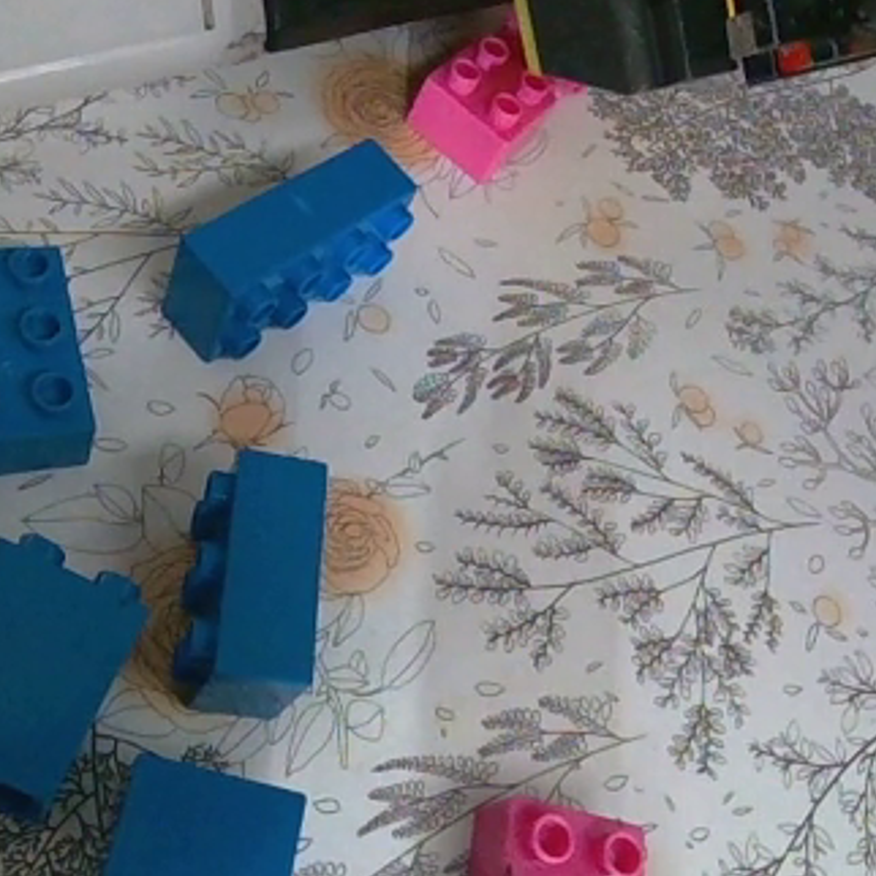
Q: Toward which side of the photo does the pink brick at pixel [553, 874] have to be moved to sit in line with the gripper?
A: left
Q: Advancing 8.3 centimetres: do the gripper fingertips stop short of the long blue brick at pixel [295, 248]?
A: yes
Q: Which horizontal direction does the long blue brick at pixel [295, 248] take toward the pink brick at pixel [553, 874] in this image, right or left?
A: right
Q: With respect to the image's vertical axis, is the long blue brick at pixel [295, 248] displaced down or up from the pink brick at pixel [553, 874]?
A: up
